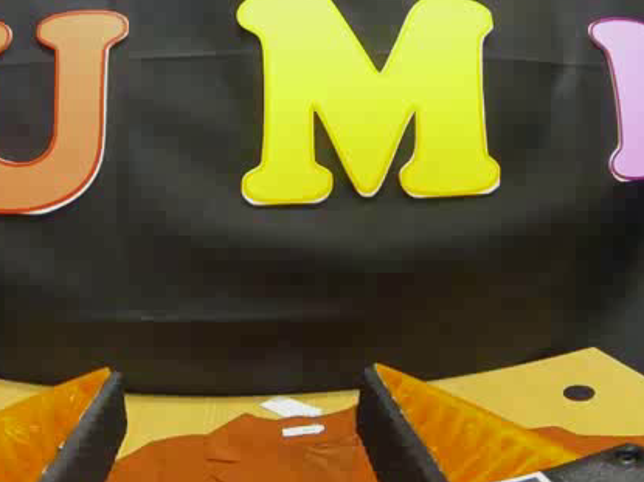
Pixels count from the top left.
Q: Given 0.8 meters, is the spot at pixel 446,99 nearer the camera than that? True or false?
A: True.
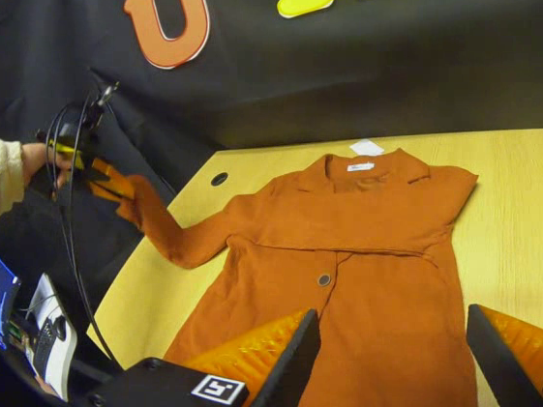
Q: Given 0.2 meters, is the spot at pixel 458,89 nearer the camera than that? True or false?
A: False.
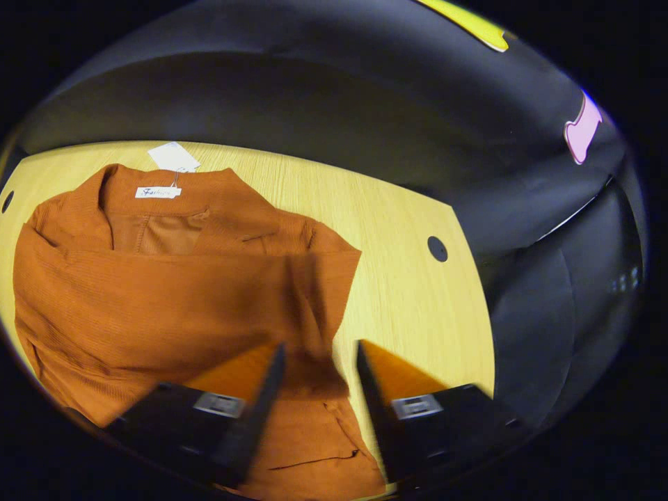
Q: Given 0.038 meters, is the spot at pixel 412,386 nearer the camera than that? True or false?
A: False.
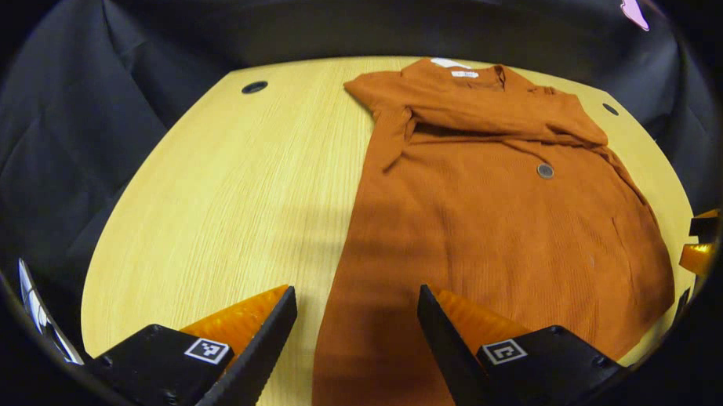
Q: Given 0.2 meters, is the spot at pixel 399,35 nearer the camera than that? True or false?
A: False.
